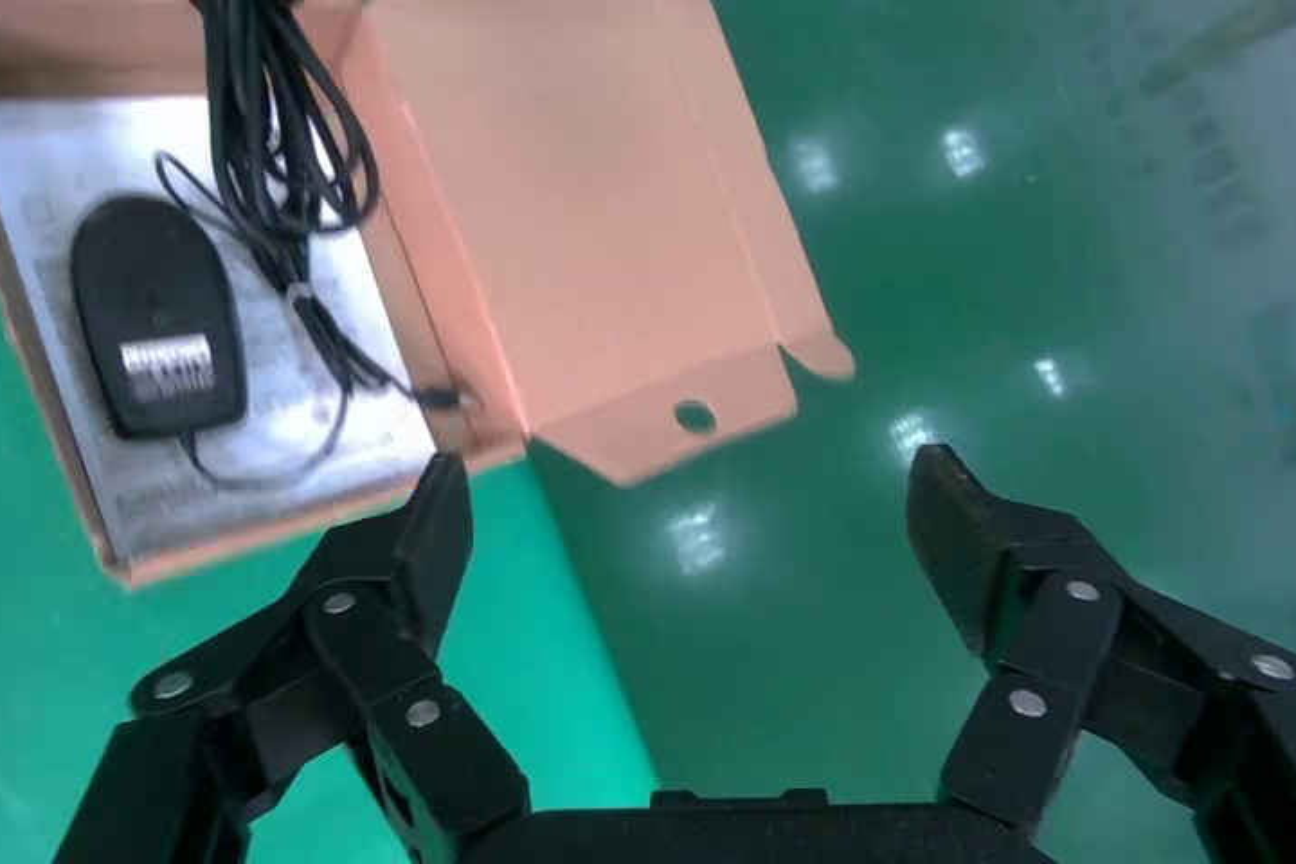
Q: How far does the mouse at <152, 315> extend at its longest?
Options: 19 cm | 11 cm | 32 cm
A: 11 cm
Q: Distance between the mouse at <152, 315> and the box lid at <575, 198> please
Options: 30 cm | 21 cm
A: 21 cm
